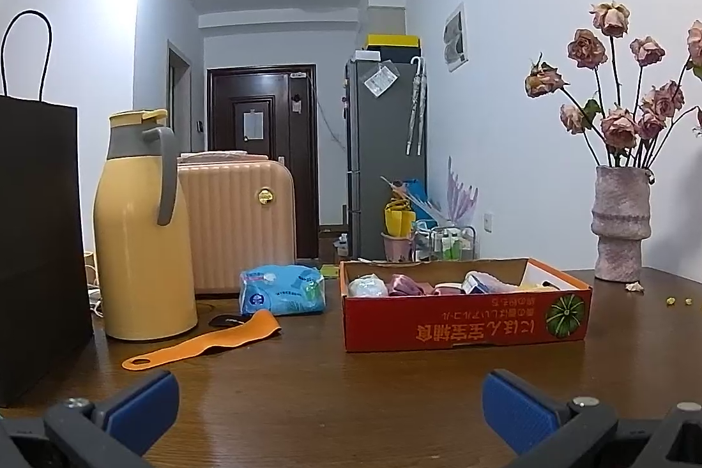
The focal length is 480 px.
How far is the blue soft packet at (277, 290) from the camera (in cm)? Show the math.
True span ≈ 12.9 cm
Endpoints: (240, 290), (324, 290)
Apparent span = 324 - 240 = 84 px
Depth = focal length × true span / apparent span = 480 × 12.9 / 84 = 73.7 cm
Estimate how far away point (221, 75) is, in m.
4.833
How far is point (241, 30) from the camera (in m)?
4.690
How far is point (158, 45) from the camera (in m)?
3.216
